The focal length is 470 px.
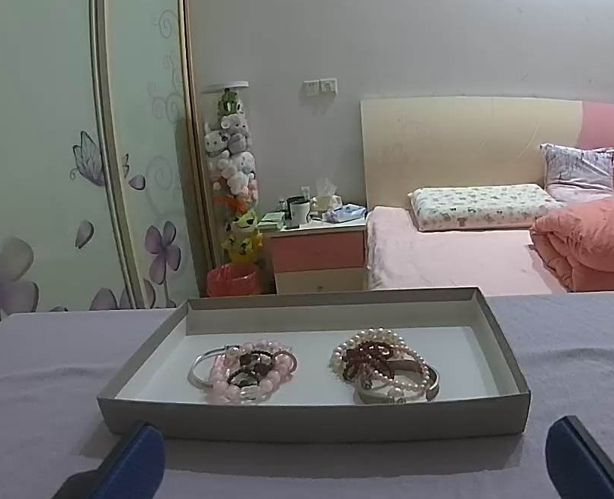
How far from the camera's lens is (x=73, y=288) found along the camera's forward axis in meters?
1.371

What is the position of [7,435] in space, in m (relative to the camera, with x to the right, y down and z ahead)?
(-0.280, 0.158, 0.335)

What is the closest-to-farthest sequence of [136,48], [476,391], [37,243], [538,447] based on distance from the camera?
1. [538,447]
2. [476,391]
3. [37,243]
4. [136,48]

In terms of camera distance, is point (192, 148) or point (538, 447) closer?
point (538, 447)

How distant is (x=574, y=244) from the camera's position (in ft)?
3.957

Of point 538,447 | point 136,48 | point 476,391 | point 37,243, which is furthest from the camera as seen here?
point 136,48

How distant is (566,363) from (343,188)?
208.5cm

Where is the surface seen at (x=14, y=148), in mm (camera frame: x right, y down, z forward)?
(-823, -299, 1097)

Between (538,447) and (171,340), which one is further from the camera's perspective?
(171,340)

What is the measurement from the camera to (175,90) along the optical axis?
218.4cm

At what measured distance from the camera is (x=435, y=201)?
1994 millimetres

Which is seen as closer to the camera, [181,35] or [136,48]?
[136,48]

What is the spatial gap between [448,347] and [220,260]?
2239mm

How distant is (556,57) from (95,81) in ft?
7.112

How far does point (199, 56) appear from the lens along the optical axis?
231.0 cm

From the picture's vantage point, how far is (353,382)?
37.8 centimetres

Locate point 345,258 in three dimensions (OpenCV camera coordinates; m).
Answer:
(0.175, 0.039, 2.130)

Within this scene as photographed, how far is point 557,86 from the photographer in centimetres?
209.0

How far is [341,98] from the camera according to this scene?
2282mm

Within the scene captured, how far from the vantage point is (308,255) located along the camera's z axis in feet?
7.082

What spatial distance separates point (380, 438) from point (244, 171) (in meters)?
2.057

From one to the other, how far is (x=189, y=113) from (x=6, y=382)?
6.892ft

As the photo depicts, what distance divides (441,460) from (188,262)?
2142 millimetres
